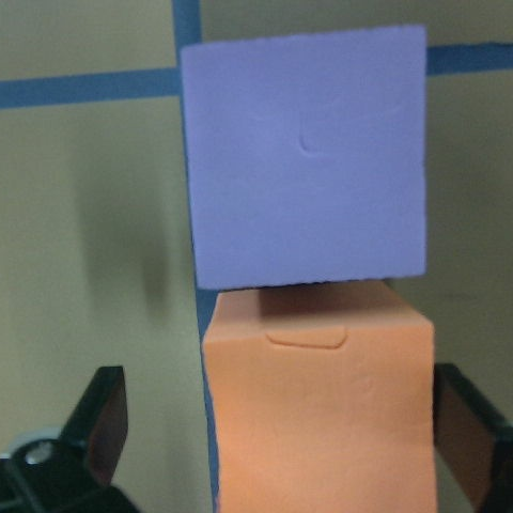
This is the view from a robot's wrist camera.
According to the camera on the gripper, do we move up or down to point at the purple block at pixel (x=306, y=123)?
Up
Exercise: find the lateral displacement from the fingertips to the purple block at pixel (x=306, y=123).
Right: 0.6cm
